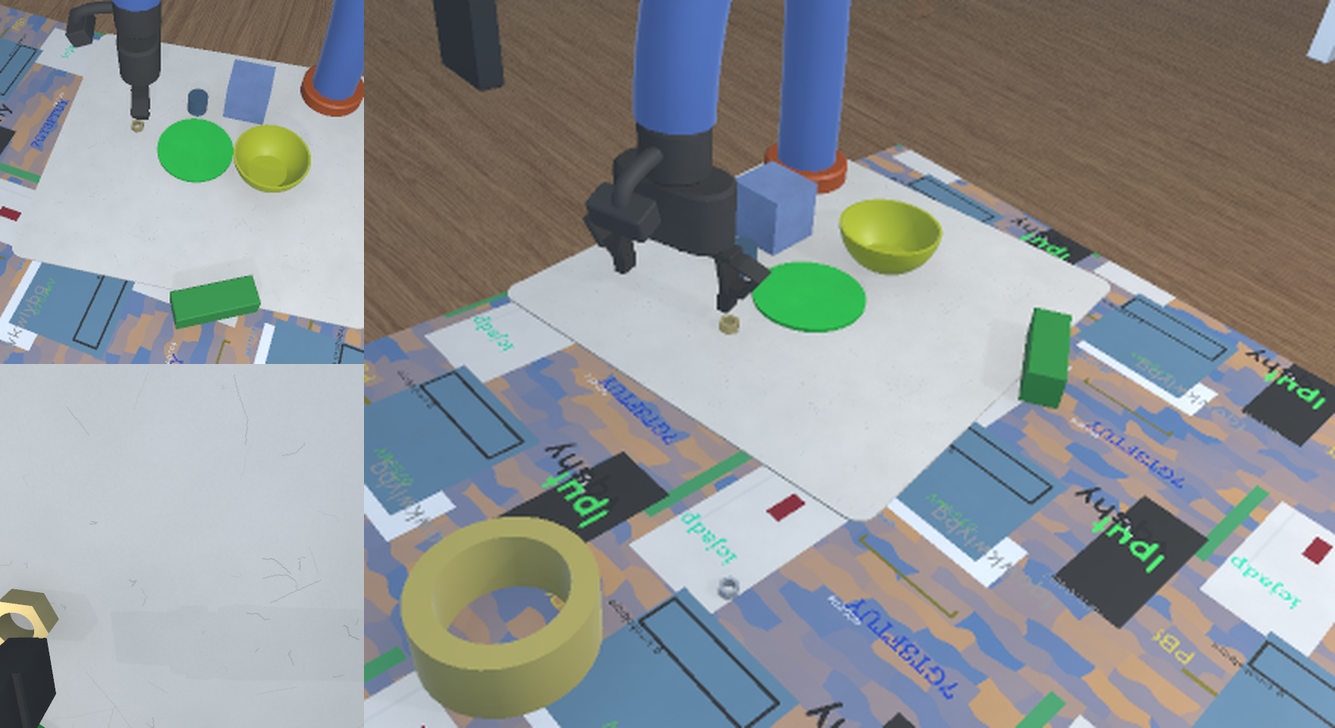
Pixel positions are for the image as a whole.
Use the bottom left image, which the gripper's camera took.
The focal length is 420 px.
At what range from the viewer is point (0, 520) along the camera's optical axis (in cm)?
12.3

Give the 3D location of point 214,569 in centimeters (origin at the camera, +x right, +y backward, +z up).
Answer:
(0.9, -12.2, -0.7)

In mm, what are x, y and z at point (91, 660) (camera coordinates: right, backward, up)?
(-28, -136, -36)

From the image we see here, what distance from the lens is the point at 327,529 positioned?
115mm

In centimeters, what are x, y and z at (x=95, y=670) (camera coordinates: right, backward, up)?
(-2.7, -13.7, -3.9)

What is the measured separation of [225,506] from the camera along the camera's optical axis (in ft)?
0.380

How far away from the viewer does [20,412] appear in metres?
0.113

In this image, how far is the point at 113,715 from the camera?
0.143 meters

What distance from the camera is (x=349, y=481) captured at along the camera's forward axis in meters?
0.110

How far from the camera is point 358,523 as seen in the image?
11.4cm

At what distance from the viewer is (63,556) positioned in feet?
0.410

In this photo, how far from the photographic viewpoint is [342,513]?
0.373 ft

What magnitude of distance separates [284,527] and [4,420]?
0.257ft
